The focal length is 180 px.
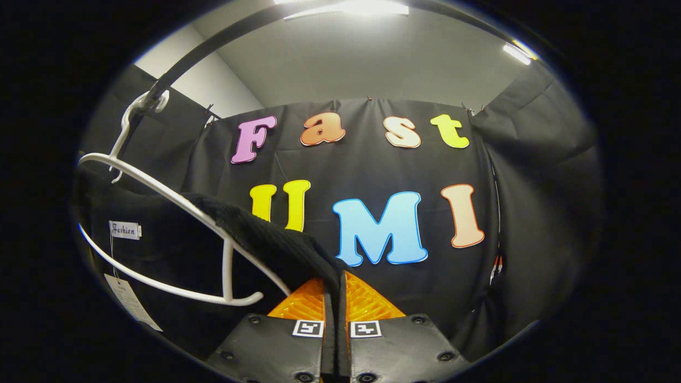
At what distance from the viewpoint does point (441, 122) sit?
0.82 m

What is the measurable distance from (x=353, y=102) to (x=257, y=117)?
0.61 m

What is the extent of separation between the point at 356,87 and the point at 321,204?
232.0cm

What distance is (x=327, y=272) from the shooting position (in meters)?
0.12

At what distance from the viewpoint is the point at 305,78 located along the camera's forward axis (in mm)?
1944

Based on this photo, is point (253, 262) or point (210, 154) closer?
point (253, 262)

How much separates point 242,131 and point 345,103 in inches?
25.64

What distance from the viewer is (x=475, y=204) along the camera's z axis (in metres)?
0.59

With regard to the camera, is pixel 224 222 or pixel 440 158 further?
pixel 440 158

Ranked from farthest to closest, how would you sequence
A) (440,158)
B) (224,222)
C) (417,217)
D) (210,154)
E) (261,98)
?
(261,98), (210,154), (440,158), (417,217), (224,222)

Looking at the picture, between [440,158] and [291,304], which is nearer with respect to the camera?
[291,304]

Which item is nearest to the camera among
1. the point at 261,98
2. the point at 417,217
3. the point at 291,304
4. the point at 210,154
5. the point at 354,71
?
the point at 291,304

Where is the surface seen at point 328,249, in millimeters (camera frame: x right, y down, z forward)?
(-41, 240, 603)

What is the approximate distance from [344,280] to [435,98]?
3.01 metres

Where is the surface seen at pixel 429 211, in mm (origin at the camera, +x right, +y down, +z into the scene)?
(344, 85, 610)

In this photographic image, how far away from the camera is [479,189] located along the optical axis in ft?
2.01

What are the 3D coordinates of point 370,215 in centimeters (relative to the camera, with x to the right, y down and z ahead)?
(11.0, 10.0, 63.8)

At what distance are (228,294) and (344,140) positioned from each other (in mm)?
815

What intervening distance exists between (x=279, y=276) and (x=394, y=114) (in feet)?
3.31

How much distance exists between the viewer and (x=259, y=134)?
867 mm

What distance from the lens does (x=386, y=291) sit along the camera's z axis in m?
0.51

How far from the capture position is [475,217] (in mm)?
564

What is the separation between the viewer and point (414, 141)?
30.17 inches
